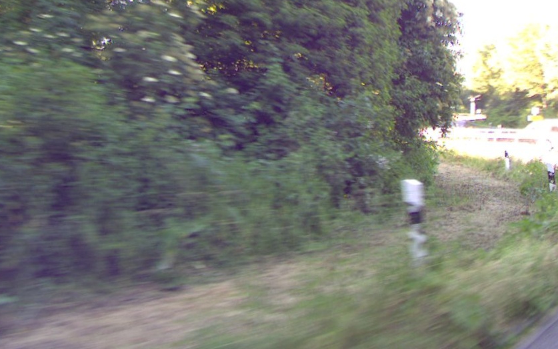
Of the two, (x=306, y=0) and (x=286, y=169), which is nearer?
(x=286, y=169)

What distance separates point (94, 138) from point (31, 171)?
38.3 inches

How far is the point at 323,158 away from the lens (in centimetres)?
1096

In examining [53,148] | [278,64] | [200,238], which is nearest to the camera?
[53,148]

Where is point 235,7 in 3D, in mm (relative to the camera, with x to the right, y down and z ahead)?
(-846, -3091, 12554)

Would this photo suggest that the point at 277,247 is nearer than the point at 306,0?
Yes

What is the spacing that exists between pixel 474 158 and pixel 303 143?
21148mm

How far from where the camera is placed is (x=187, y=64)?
10508mm

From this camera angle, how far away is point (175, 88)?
11.1 m

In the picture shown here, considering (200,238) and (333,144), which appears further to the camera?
(333,144)

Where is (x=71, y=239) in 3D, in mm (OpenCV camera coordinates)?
(-2185, 659, 6798)

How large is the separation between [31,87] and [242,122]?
4.98m

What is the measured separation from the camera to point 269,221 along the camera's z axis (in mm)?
9397

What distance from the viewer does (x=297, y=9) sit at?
11.9 metres

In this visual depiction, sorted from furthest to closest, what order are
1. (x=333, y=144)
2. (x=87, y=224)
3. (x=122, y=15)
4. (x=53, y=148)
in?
(x=333, y=144) → (x=122, y=15) → (x=53, y=148) → (x=87, y=224)

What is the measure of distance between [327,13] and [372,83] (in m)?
1.83

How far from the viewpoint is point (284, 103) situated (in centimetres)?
1173

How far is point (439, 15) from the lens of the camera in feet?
63.0

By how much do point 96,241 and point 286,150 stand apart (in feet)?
15.7

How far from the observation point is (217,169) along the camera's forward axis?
8743mm

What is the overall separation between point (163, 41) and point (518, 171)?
50.4ft

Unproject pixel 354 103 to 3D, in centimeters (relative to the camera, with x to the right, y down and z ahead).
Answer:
(131, -122, 1203)

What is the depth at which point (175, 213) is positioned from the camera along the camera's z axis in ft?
27.2
